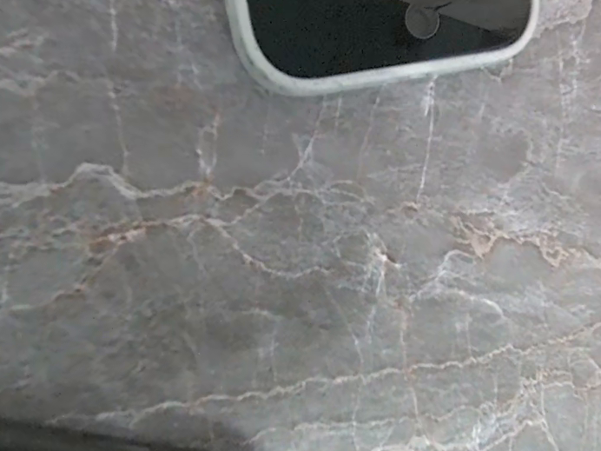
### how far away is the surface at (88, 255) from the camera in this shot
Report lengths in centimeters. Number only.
11.9

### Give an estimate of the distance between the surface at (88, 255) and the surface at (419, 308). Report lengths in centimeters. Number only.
7.5

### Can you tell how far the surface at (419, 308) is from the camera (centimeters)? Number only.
14.0

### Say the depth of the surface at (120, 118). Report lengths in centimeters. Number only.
11.9

